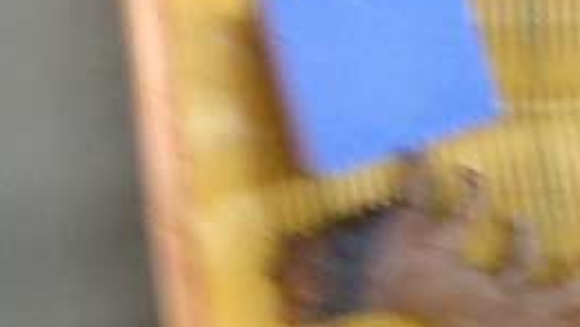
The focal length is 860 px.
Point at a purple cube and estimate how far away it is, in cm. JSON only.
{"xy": [374, 47], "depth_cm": 25.8}
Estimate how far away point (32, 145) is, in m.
0.329
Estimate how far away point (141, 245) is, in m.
0.330
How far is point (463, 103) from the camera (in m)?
0.261
